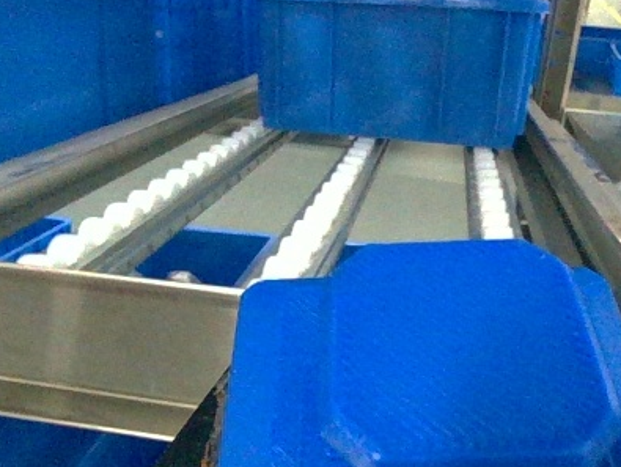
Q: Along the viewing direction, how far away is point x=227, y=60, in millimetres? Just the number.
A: 1041
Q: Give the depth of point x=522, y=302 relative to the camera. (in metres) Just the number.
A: 0.067
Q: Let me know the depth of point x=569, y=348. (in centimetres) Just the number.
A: 6.3
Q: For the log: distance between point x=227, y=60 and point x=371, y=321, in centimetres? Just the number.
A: 102.6
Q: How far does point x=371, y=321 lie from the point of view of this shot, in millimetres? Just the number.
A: 66
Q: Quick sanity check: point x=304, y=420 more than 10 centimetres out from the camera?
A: No
